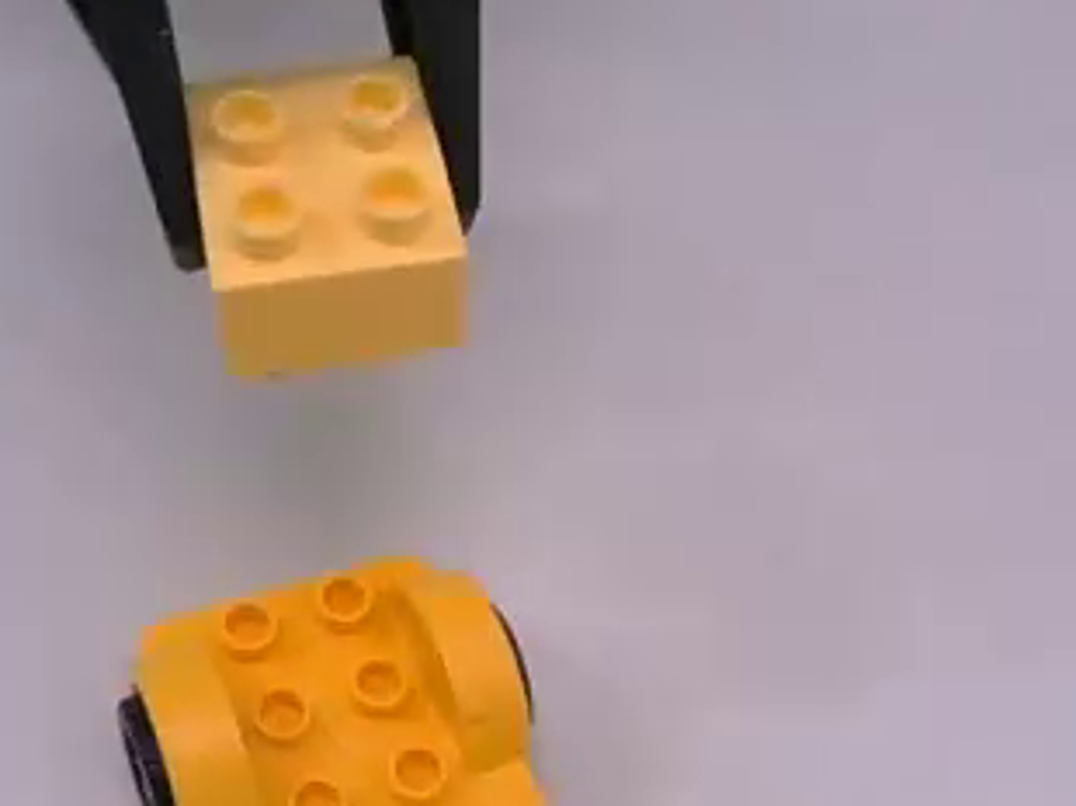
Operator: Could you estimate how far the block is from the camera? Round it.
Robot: 17 cm
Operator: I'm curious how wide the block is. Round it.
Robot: 3 cm
